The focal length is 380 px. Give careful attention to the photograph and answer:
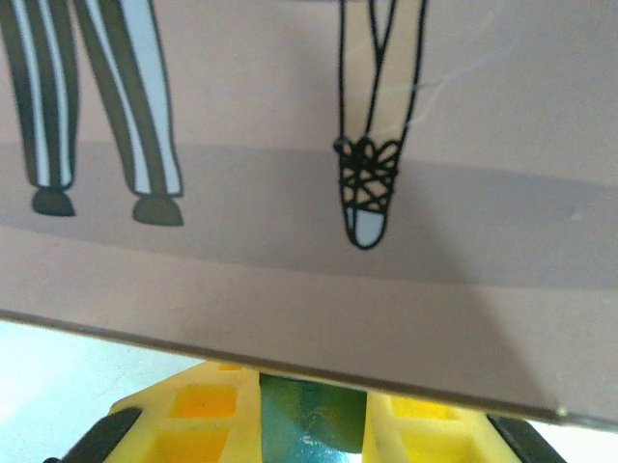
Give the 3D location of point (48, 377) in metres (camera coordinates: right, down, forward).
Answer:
(-0.138, 0.078, 0.200)

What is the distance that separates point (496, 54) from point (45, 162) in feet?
0.16

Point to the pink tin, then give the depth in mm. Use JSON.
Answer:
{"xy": [290, 145], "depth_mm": 38}

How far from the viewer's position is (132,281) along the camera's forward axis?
0.05m

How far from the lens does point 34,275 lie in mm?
49

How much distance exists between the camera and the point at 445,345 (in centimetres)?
4.1

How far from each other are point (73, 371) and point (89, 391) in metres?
0.01

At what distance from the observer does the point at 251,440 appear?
0.06 meters

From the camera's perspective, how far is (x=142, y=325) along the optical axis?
49mm

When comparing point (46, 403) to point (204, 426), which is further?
point (46, 403)

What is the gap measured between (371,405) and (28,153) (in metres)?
0.06

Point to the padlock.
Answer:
(309, 426)

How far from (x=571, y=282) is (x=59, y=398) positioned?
0.25 meters

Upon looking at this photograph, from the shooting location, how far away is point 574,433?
0.438 feet

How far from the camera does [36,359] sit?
0.20 meters

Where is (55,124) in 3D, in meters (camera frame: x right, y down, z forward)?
(-0.028, -0.012, 0.042)

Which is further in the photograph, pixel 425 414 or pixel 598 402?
pixel 425 414

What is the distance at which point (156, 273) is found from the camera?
0.150 feet
